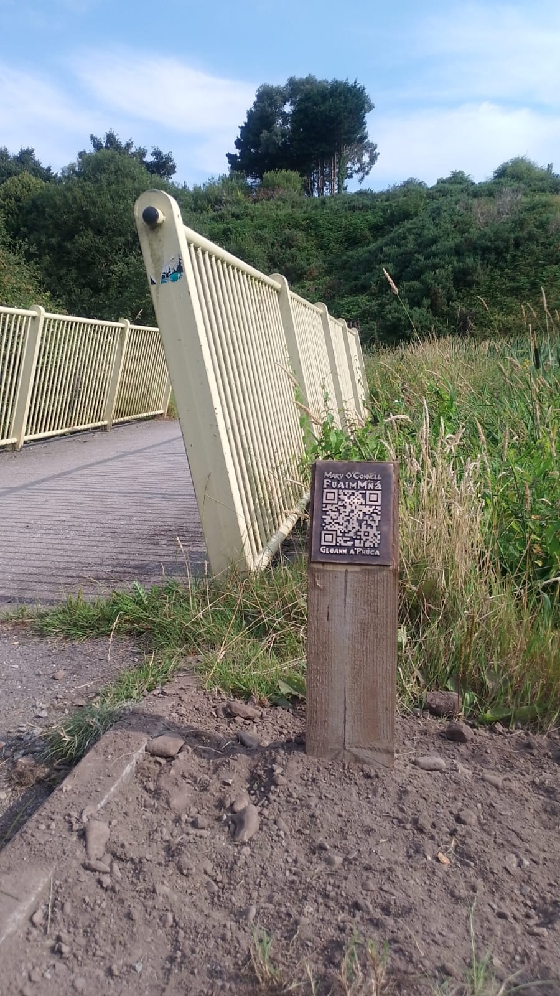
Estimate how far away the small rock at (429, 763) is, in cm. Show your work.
Edges: (413, 763), (446, 764)
True size: about 9.6 cm
Size in the image = sqrt((446 - 413)^2 + (764 - 763)^2) = 33 px
Focal length: about 760 px
Distance = focal length * true size / size in the image = 760 * 9.6 / 33 = 221.1 cm
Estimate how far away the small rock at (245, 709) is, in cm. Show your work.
Edges: (225, 708), (261, 713)
True size: about 11.8 cm
Size in the image = sqrt((261 - 225)^2 + (713 - 708)^2) = 36 px
Distance = focal length * true size / size in the image = 760 * 11.8 / 36 = 249.1 cm
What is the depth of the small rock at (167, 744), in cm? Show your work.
Edges: (146, 745), (183, 745)
True size: about 10.9 cm
Size in the image = 183 - 146 = 37 px
Distance = focal length * true size / size in the image = 760 * 10.9 / 37 = 223.9 cm
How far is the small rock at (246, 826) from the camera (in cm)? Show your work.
Edges: (247, 804), (246, 843)
True size: about 9.9 cm
Size in the image = sqrt((247 - 246)^2 + (843 - 804)^2) = 39 px
Distance = focal length * true size / size in the image = 760 * 9.9 / 39 = 192.9 cm
